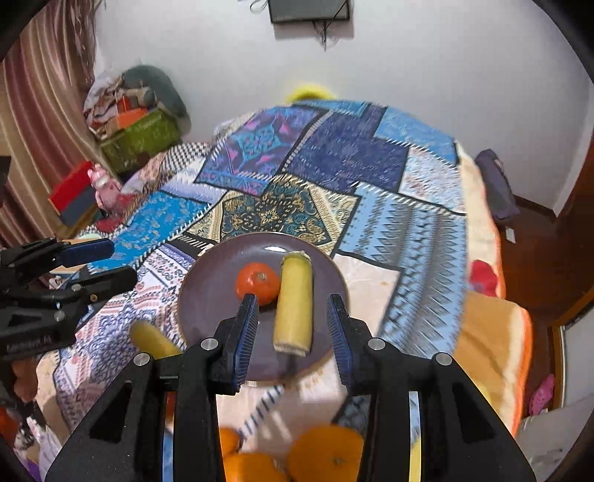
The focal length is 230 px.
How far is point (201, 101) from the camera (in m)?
1.236
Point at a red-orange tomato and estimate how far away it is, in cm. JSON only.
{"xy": [258, 282], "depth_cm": 22.4}
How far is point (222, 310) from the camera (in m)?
0.251
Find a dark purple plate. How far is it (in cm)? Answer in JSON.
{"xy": [212, 293], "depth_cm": 26.2}
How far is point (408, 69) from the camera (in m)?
0.810
